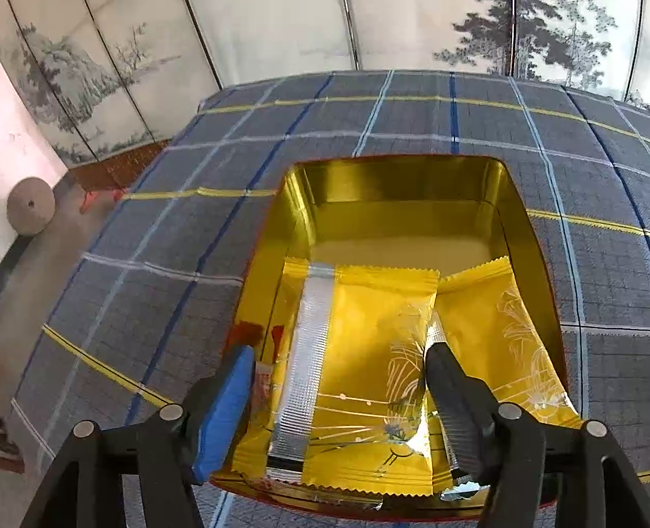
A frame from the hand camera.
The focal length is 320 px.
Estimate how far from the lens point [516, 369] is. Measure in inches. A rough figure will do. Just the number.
4
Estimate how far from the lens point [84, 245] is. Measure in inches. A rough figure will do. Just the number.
60
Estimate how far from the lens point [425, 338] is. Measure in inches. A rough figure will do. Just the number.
5
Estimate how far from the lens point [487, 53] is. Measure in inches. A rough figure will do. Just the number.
28
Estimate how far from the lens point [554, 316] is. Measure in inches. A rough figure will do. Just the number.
5
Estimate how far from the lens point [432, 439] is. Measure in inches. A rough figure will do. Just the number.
4
